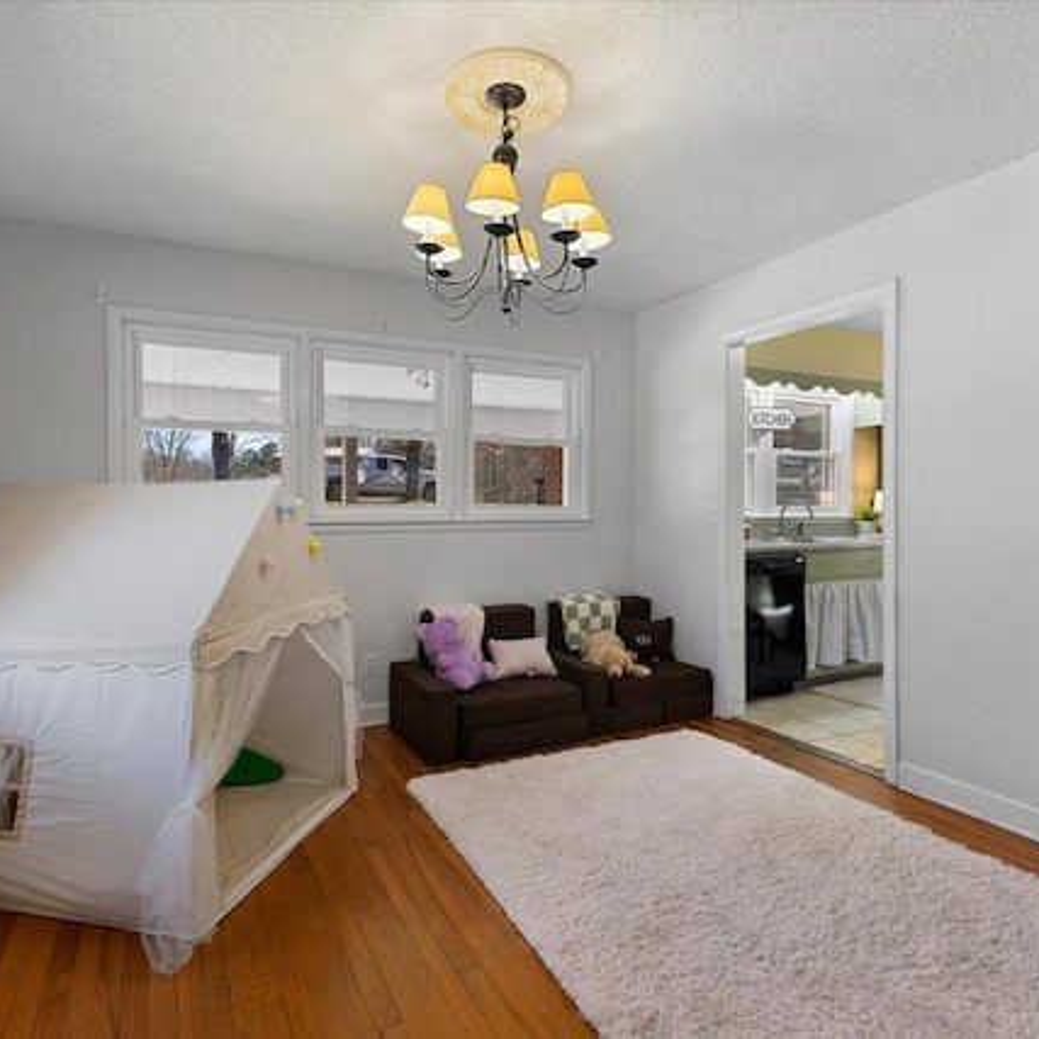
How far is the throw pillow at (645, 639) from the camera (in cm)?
450.4
